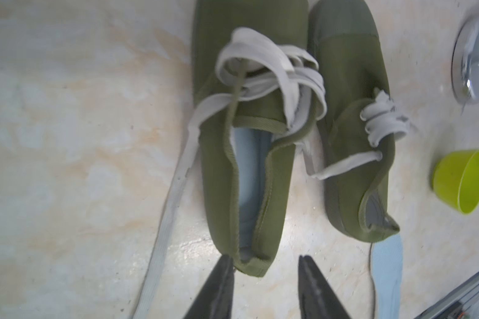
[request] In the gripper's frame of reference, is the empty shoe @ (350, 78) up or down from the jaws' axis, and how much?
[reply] 1.9 inches up.
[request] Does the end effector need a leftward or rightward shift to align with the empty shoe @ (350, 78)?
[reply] Right.
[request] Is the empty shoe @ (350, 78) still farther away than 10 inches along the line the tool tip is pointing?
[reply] No.
